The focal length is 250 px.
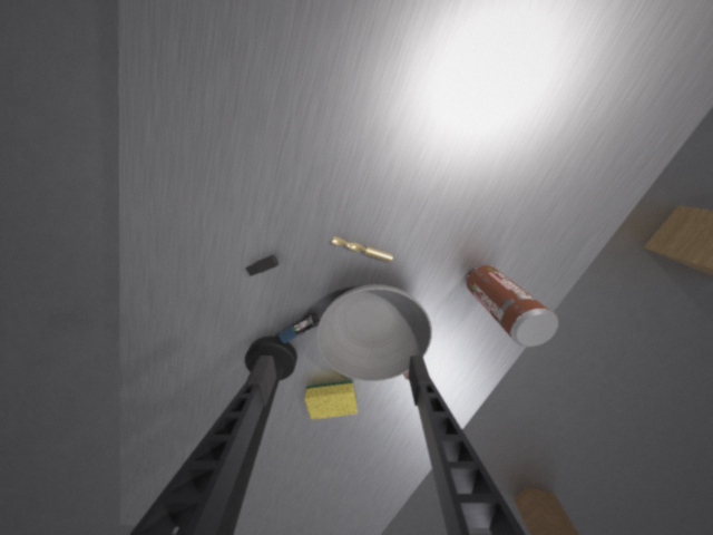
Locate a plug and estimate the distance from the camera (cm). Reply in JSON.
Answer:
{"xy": [262, 265], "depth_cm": 38.0}

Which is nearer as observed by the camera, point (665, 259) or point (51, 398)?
point (665, 259)

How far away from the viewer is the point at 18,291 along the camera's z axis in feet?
4.10

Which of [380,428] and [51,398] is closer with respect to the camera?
[380,428]

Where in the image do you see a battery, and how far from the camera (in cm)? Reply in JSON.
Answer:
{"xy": [299, 328], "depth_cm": 42.1}

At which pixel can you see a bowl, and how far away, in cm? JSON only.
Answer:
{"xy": [373, 332], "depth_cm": 44.7}

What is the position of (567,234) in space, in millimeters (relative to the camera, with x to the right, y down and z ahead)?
(321, -50, 387)

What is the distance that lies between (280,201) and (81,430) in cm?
241.7

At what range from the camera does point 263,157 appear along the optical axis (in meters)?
0.34

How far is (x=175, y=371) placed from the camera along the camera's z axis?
477 mm

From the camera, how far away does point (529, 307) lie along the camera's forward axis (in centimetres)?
29.0

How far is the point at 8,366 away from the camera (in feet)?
4.69

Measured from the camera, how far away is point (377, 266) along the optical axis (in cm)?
40.1

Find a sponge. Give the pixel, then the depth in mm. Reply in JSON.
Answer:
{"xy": [331, 399], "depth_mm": 474}

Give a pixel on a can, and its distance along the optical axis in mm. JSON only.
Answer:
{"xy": [511, 307], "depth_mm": 304}

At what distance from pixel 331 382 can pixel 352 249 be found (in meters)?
0.28

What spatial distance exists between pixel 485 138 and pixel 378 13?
0.19m

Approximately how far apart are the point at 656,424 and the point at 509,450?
998 millimetres

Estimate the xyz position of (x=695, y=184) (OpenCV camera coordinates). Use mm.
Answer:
(1488, -364, 1114)

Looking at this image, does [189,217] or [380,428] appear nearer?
[189,217]

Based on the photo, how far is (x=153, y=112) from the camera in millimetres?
312

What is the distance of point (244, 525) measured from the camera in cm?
70.1
